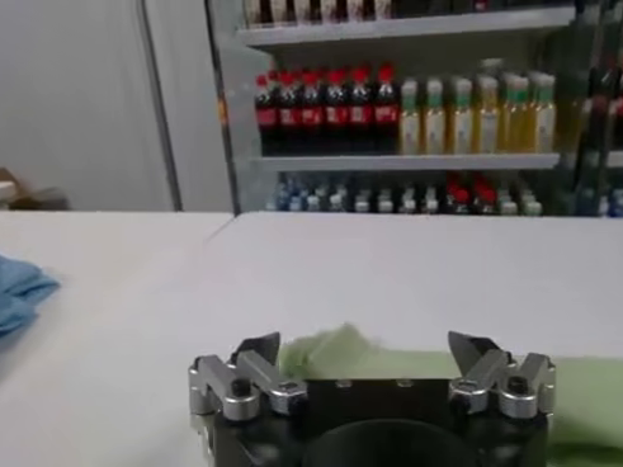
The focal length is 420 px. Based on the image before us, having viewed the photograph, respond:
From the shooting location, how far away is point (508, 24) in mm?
1013

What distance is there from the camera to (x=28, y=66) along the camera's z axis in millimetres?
2122

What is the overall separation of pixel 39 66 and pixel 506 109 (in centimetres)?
215.8

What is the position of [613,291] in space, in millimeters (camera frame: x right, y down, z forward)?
(264, 50, 341)

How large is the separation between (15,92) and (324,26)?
1873mm

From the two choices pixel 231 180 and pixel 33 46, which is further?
pixel 33 46

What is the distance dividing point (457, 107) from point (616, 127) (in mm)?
418

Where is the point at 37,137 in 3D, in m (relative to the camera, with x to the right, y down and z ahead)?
(-1.433, -0.502, 2.277)

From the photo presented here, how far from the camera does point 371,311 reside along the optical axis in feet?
1.16

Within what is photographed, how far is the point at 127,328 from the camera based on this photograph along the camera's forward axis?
0.36 m

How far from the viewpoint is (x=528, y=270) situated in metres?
0.39

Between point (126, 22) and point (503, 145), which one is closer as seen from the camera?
point (503, 145)

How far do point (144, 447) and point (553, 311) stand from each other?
0.31 m

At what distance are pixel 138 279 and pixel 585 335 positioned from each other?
408mm

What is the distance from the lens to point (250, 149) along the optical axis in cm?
129.9

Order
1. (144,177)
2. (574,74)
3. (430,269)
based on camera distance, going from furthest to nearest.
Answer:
(144,177) → (574,74) → (430,269)

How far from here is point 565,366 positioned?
0.27 metres

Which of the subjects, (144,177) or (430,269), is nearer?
(430,269)

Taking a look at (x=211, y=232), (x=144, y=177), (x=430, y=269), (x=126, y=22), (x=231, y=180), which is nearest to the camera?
(x=430, y=269)

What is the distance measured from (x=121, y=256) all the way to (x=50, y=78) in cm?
209.2

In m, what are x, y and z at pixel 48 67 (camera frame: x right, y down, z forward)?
(-1.267, -0.802, 2.098)

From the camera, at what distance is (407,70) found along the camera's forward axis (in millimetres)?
1401

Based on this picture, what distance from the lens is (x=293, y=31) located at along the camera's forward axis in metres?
1.14
